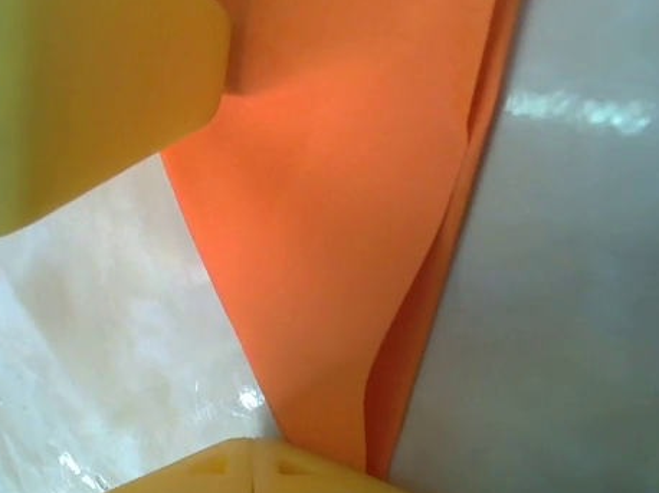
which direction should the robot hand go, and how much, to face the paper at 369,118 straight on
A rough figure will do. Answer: 1 cm to the right; 6 cm up
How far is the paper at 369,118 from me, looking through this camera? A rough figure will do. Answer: 7 cm
